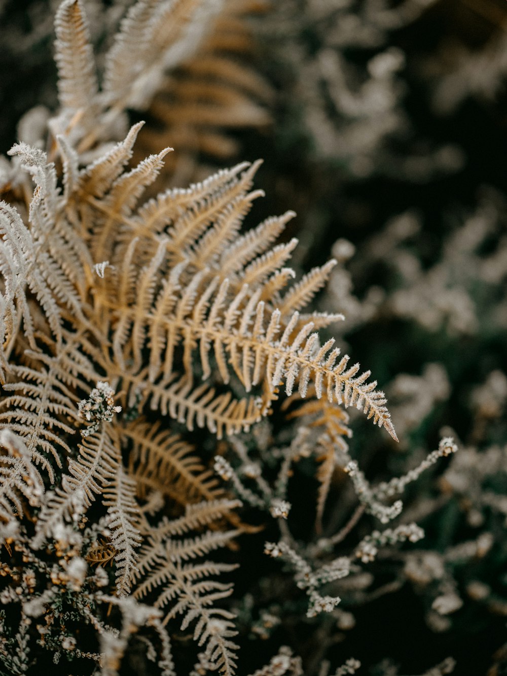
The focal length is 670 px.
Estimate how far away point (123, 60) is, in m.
0.383
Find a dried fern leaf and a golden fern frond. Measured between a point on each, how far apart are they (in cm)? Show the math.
Dried fern leaf: at (123, 526), depth ~ 29.0 cm
Golden fern frond: at (248, 345), depth ~ 30.3 cm
Offset in the image plane ~ 9.4 cm
Depth offset = 30.3 - 29.0 = 1.3 cm
Total distance = sqrt(offset in the image plane**2 + depth offset**2) = sqrt(9.4**2 + 1.3**2) = 9.5 cm
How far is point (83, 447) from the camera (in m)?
0.303
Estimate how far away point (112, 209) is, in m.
0.333
